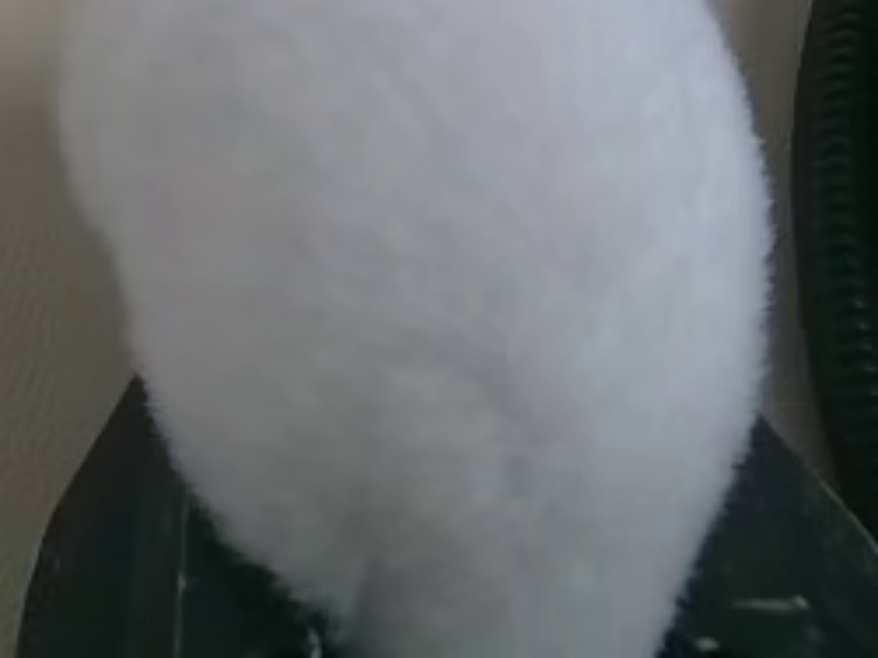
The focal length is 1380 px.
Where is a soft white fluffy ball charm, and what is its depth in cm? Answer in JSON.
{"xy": [407, 337], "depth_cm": 5.6}
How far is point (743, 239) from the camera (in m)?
0.064
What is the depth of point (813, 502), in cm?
7.2
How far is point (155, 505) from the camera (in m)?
0.067
